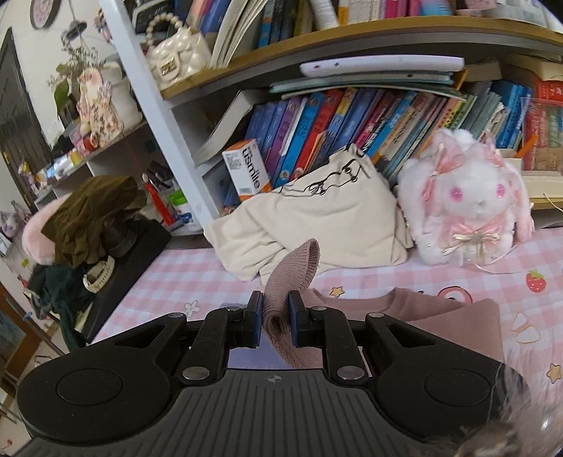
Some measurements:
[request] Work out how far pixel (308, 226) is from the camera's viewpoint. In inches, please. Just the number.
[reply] 16.0
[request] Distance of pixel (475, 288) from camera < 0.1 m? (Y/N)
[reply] N
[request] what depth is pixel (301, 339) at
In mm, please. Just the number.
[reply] 93
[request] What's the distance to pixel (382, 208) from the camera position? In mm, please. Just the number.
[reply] 355
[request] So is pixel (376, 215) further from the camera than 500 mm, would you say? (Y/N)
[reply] N
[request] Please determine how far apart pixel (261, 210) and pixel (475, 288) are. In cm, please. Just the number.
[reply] 34.7
